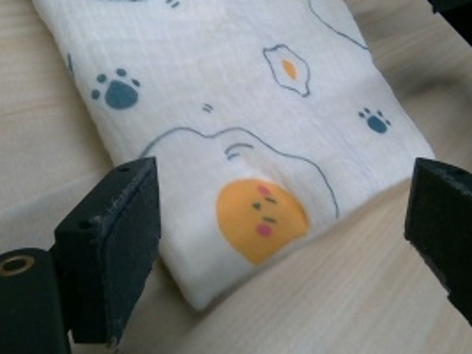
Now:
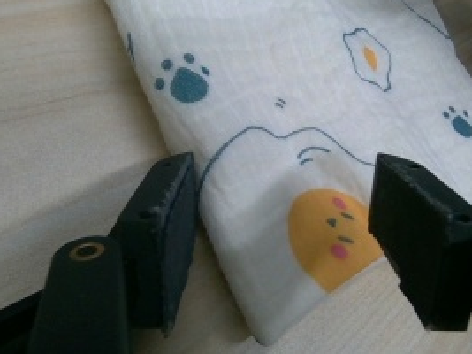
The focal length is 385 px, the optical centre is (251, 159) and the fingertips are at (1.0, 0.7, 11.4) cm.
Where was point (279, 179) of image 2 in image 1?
[207, 171]
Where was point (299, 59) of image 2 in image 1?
[224, 71]
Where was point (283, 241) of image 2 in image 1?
[212, 222]
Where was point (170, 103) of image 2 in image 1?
[105, 110]
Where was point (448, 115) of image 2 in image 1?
[363, 115]
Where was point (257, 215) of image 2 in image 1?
[185, 200]
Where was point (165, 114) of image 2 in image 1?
[100, 119]
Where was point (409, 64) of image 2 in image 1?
[326, 73]
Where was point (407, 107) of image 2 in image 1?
[325, 109]
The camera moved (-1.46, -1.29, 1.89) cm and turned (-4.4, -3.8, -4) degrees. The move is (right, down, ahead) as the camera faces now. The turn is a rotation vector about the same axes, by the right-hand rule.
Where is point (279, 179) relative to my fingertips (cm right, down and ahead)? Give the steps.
Match in image 1: (207, 171)
Lens distortion: small
Corrected for the turn = (207, 171) rotated by (4.4, 3.8, 4) degrees = (233, 139)
Parallax in x = 233 - 279 = -46 px
Pixels from centre = 233 - 251 = -18 px
Depth = (focal length × move right - pixels from centre × move ahead) / parallax = (385 × (-1.46) - (-18) × 1.89) / (-46) = (-562.1 - (-34.02)) / (-46) = -528.08 / (-46) = 11.5 cm
Right of the camera = (x - centre x) × depth / focal length = (279 - 251) × 11.5 / 385 = 0.8 cm
Down from the camera = (y - centre y) × depth / focal length = (179 - 159) × 11.5 / 385 = 0.6 cm
Offset = (right, down, depth) - fingertips = (0.8, 0.6, 11.5) - (1.0, 0.7, 11.4) = (-0.2, -0.1, 0.1) cm
Between the fingers? yes
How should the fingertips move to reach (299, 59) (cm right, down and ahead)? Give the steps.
Match in image 1: (224, 71)
Lens distortion: small
Corrected for the turn = (224, 71) rotated by (4.4, 3.8, 4) degrees = (257, 39)
Parallax in x = 257 - 299 = -42 px
Pixels from centre = 257 - 251 = 6 px
Depth = (focal length × move right - pixels from centre × move ahead) / parallax = (385 × (-1.46) - 6 × 1.89) / (-42) = (-562.1 - 11.34) / (-42) = -573.44 / (-42) = 13.7 cm
Right of the camera = (x - centre x) × depth / focal length = (299 - 251) × 13.7 / 385 = 1.7 cm
Down from the camera = (y - centre y) × depth / focal length = (59 - 159) × 13.7 / 385 = -3.6 cm
Offset = (right, down, depth) - fingertips = (1.7, -3.6, 13.7) - (1.0, 0.7, 11.4) = (0.7, -4.3, 2.3) cm
Between the fingers? no
